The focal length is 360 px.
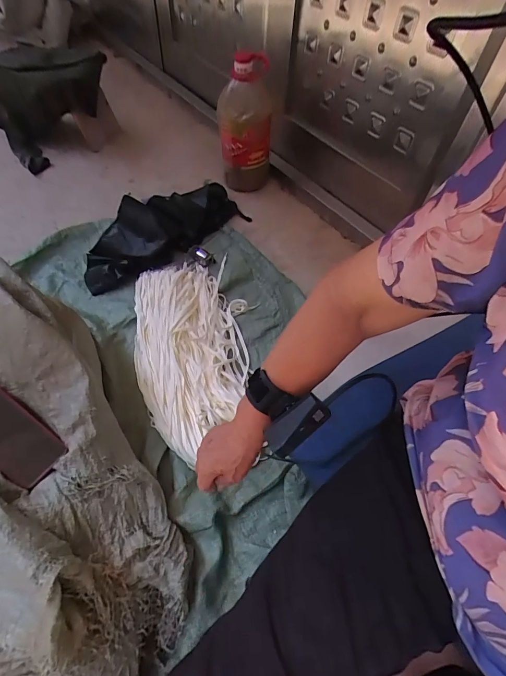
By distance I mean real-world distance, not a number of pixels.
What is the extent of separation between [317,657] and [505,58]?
2.419ft

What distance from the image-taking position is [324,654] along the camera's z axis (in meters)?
0.290

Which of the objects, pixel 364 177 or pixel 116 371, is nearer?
pixel 116 371

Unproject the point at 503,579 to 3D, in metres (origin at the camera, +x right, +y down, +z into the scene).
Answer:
(0.175, 0.169, 0.252)

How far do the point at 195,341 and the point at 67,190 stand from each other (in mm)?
854

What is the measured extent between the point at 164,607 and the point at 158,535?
0.316ft

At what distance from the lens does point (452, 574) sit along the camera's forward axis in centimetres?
29.1

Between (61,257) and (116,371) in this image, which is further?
(61,257)

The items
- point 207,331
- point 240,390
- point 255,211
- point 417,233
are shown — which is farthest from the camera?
point 255,211

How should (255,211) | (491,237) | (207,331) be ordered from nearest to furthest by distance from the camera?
(491,237)
(207,331)
(255,211)

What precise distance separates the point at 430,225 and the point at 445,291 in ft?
0.160

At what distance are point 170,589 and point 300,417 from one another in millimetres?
377

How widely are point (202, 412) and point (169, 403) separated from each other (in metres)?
0.076

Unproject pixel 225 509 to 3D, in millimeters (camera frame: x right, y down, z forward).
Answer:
(-50, 305, 641)

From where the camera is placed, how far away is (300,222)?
3.808 feet

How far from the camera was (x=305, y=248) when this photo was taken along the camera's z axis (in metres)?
1.081

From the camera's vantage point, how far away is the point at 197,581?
1.877ft

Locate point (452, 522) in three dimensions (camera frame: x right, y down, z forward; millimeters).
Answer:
(158, 146, 285)

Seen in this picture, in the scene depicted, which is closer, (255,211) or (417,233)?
(417,233)

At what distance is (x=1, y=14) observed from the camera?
5.047 ft

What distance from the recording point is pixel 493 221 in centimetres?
21.4

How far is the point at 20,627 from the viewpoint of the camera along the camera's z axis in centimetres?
40.0

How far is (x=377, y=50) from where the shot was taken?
0.797 m
